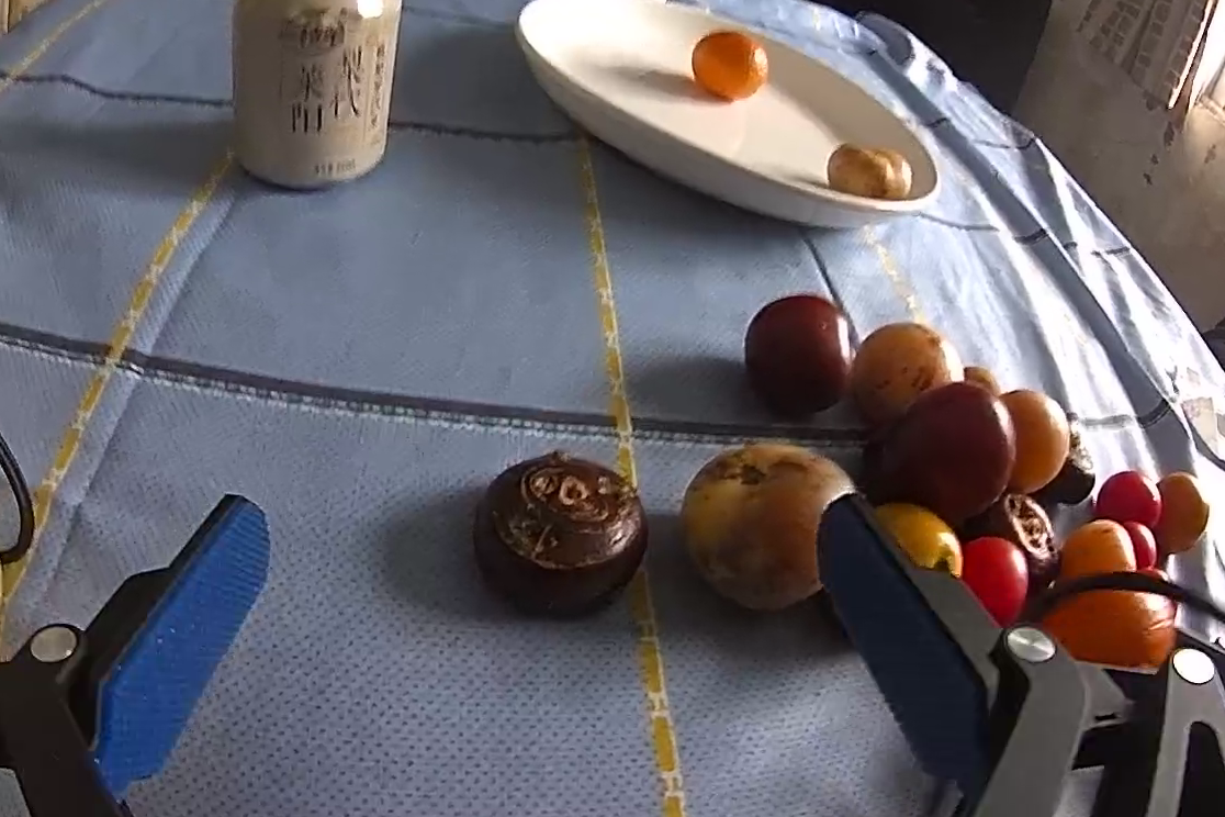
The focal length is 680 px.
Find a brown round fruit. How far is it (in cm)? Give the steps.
Position in the image: (798, 342)
Edge pixels: (797, 295), (797, 416)
Span in the image = 416 - 295 = 121 px
Real span ≈ 4.0 cm
Depth = focal length · real span / span in the image = 680 · 4.0 / 121 = 22.5 cm
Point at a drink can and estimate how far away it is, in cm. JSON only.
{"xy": [316, 10], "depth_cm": 20.6}
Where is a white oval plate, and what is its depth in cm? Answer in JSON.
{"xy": [608, 55], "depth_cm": 40.4}
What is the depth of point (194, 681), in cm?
7.7
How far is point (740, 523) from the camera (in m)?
0.148
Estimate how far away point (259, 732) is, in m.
0.114
